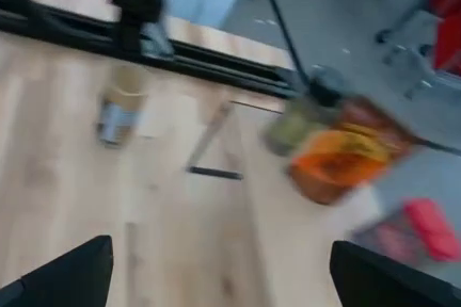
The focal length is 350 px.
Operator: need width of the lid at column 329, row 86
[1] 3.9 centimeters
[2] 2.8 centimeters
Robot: 1
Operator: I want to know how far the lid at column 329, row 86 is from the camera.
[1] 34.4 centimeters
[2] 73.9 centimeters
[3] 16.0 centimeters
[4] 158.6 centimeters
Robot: 1
